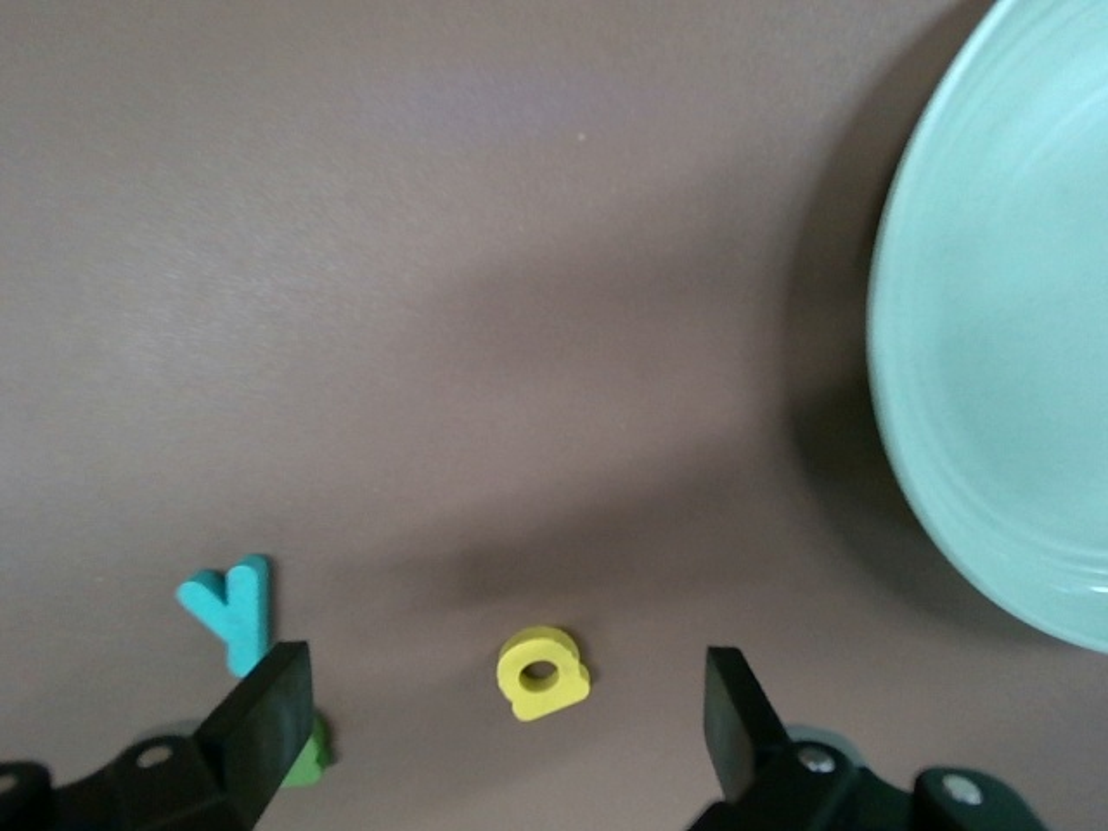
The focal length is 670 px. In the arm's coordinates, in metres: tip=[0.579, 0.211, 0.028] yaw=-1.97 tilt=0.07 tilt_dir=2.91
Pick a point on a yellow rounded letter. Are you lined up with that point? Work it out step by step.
Yellow rounded letter: at (542, 670)
Spot straight below the gripper: (519, 598)
Offset right in the picture ≈ 0.007 m
Offset up in the picture ≈ -0.023 m
Picture right, in the arm's axes = (cos(yaw), sin(yaw)) = (cos(-1.97), sin(-1.97)) = (-0.389, -0.921)
Picture up, in the arm's axes = (-sin(yaw), cos(yaw)) = (0.921, -0.389)
Move = offset right * picture right + offset up * picture up = 0.007 * (-0.389, -0.921) + (-0.023) * (0.921, -0.389) = (-0.024, 0.002) m
Target = tip + move = (0.579, 0.211) + (-0.024, 0.002) = (0.555, 0.213) m
Length of the move = sqrt((-0.024)^2 + 0.002^2) = 0.024 m
Lined up (within 0.02 m)? 0.024 >= 0.02, so no
